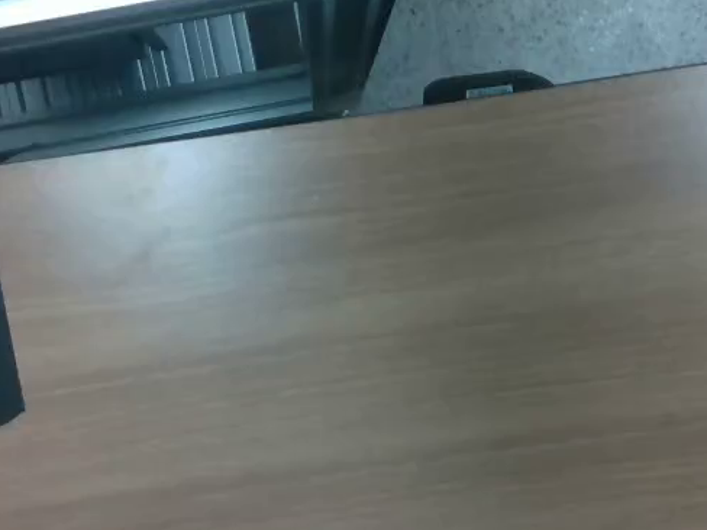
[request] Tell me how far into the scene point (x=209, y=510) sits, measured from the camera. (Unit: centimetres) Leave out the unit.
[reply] 55.5
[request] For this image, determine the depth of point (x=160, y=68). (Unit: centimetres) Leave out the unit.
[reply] 107.5
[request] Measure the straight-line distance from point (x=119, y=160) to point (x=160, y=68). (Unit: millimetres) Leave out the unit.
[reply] 569
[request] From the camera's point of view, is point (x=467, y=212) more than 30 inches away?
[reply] no
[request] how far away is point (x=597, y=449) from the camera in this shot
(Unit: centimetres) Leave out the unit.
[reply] 56.2
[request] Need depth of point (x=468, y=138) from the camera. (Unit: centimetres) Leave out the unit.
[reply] 54.6
